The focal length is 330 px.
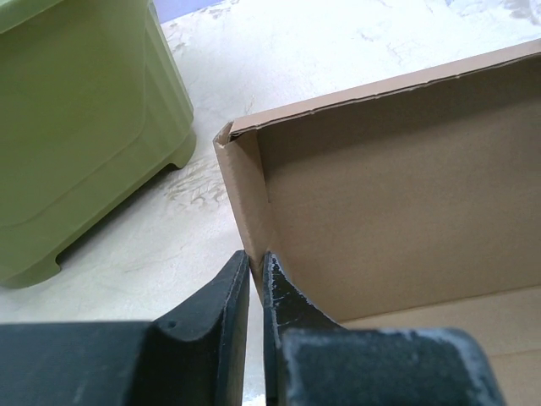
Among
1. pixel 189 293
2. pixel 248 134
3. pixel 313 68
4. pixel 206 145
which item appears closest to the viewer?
pixel 248 134

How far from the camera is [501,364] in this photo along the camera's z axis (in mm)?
162

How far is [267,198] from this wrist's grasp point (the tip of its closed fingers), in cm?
3.1

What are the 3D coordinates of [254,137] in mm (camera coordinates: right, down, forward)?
(-10, -31, 149)

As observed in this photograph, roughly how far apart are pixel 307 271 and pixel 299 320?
0.326 feet

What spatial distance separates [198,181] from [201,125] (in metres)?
0.080

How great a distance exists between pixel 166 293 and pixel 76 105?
13.8 centimetres

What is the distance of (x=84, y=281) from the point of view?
0.257 meters

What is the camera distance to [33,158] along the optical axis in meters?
0.201

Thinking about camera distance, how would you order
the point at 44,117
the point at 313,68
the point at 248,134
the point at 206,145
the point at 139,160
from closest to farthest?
the point at 248,134
the point at 44,117
the point at 139,160
the point at 206,145
the point at 313,68

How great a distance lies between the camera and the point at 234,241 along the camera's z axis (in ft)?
0.826

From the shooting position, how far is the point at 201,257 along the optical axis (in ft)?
0.817

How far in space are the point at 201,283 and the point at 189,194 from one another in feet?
0.288

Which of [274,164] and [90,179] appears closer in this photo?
[274,164]

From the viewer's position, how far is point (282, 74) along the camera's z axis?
1.224ft

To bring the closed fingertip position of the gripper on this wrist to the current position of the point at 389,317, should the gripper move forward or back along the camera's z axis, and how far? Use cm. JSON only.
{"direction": "forward", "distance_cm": 3.8}

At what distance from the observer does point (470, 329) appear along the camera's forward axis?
174 mm

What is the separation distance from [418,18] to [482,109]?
12.11 inches

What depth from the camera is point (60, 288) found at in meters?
0.258

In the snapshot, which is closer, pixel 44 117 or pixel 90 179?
pixel 44 117

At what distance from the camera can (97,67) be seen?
204 mm

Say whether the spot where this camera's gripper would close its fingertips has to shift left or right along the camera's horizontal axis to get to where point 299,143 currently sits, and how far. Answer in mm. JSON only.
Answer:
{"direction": "right", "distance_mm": 19}

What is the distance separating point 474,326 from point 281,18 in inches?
17.53

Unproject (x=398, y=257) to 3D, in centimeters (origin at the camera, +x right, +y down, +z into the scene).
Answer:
(6.5, 2.8, 17.5)

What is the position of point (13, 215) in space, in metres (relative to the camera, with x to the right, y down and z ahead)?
(-0.169, 0.006, 0.210)

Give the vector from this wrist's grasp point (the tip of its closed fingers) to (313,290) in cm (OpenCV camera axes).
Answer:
(2.8, 2.1, 3.0)

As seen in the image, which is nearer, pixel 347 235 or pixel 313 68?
pixel 347 235
